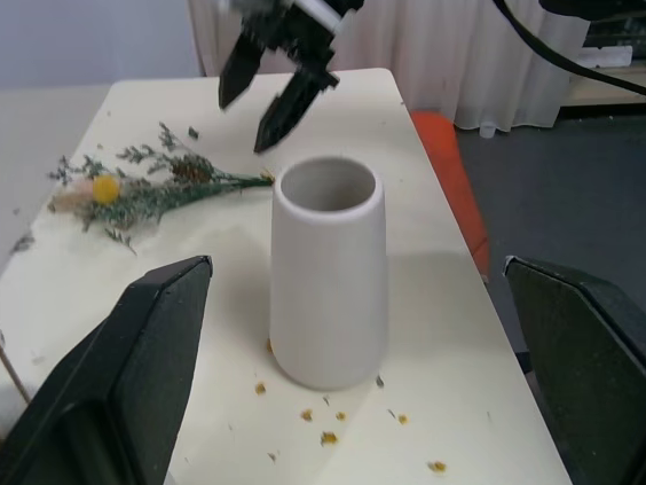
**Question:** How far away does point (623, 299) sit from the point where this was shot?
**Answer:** 75 mm

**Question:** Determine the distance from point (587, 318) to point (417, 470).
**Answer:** 218 mm

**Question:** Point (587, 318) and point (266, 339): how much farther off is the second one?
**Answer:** 247 mm

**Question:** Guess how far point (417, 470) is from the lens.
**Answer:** 258 mm

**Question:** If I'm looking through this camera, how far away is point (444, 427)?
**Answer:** 275 mm

